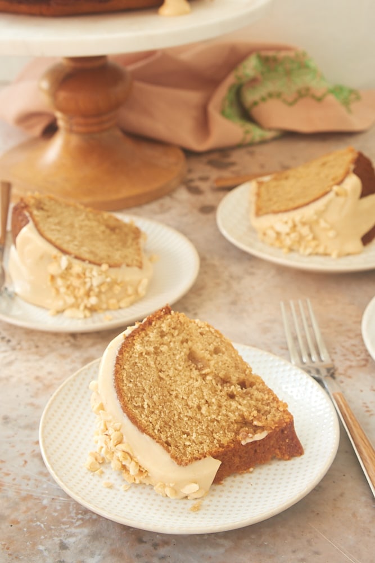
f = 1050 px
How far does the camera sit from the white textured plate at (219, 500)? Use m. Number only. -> 0.562
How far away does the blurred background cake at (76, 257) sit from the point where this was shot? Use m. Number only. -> 0.737
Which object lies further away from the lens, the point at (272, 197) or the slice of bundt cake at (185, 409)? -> point at (272, 197)
